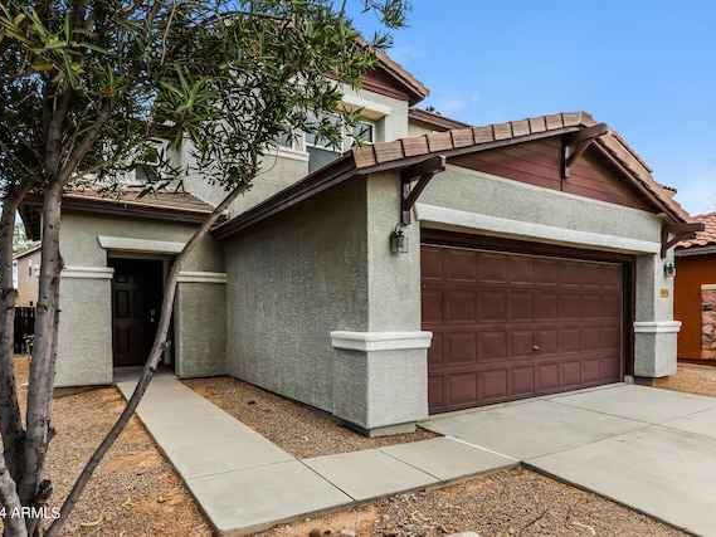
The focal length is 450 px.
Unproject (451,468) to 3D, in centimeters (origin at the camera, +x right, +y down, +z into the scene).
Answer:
(88, 189, 423)

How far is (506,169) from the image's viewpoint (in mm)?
6380

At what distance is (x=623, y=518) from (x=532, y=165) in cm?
484

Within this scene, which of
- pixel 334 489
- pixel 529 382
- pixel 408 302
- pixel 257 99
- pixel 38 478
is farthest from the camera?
pixel 529 382

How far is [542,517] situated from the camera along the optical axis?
3.45m

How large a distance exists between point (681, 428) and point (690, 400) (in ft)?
6.32

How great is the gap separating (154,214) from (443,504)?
7.26 metres

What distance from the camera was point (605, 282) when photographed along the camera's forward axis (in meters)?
8.33

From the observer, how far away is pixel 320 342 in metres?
6.15

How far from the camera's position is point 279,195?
6457mm

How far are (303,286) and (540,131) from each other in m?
4.06

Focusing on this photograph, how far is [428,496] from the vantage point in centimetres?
377

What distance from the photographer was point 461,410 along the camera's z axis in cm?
641

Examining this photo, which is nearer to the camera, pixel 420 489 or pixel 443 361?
pixel 420 489

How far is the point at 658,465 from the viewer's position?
14.3ft

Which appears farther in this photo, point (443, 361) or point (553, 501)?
point (443, 361)

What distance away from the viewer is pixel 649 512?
343 centimetres

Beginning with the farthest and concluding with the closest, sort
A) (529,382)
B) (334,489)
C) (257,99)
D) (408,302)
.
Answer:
1. (529,382)
2. (408,302)
3. (334,489)
4. (257,99)

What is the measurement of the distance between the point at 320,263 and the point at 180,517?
3.44 metres

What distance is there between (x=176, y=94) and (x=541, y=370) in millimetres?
6900

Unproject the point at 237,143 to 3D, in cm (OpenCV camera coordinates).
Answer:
(-89, -92, 339)

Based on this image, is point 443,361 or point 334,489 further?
point 443,361

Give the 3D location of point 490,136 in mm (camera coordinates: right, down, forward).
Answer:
(1706, -1703, 5759)
